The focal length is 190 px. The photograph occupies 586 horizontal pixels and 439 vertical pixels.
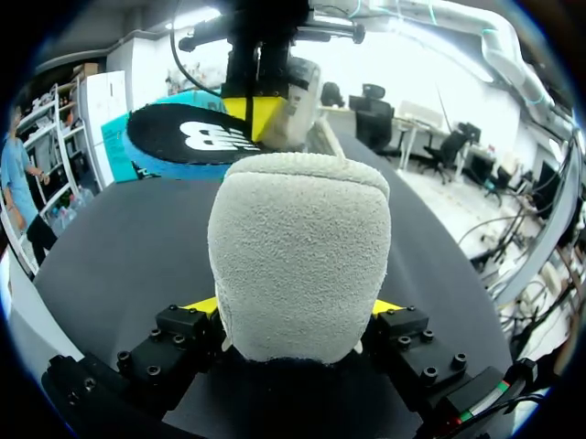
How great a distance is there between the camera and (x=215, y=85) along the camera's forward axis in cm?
203.9

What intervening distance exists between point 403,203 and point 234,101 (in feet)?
0.859

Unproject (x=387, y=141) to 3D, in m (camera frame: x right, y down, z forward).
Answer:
(0.960, -0.866, 1.697)

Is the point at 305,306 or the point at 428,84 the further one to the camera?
the point at 428,84

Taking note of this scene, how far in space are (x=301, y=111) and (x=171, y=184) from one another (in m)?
0.291

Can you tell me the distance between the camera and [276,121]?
0.403ft

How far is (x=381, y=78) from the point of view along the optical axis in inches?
88.10

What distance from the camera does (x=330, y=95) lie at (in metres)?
2.418

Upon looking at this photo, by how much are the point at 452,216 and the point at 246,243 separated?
244.1 centimetres

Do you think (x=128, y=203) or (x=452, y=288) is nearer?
(x=452, y=288)

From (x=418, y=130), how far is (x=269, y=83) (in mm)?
3449

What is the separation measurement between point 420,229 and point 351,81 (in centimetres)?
319.4

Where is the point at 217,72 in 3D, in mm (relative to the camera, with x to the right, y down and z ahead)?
(-1089, -2157, 1936)

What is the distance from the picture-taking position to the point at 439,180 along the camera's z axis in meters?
2.466

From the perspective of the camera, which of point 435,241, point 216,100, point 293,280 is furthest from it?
point 216,100

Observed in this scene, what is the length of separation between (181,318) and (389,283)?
0.513 feet

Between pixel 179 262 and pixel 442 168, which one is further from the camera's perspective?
pixel 442 168

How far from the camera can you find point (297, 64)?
0.103 meters

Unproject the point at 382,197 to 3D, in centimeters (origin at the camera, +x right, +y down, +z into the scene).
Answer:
(2.9, -0.9, 5.9)

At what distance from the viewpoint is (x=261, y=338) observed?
67mm

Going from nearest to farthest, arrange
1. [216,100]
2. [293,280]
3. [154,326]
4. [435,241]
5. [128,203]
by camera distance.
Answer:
[293,280] → [154,326] → [435,241] → [128,203] → [216,100]

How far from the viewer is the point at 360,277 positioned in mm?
61

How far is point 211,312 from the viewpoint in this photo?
8.4cm
